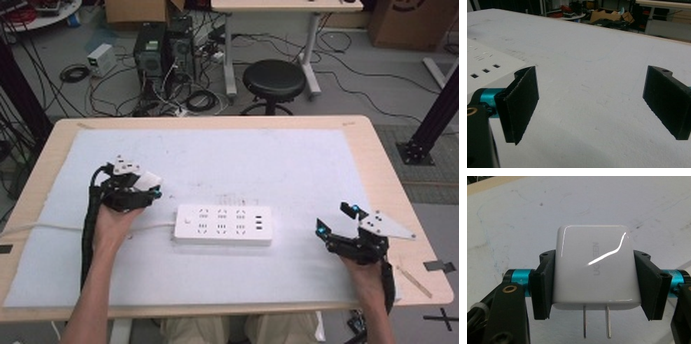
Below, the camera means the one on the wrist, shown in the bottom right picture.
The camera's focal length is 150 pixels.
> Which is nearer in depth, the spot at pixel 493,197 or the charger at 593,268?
The charger at 593,268
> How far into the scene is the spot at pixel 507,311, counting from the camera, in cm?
5.6 centimeters
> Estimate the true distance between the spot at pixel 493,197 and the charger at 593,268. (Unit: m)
0.248 meters
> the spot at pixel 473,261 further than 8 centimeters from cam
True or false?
True
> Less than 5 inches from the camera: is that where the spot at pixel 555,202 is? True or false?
False
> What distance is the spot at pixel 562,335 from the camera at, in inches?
5.5 inches
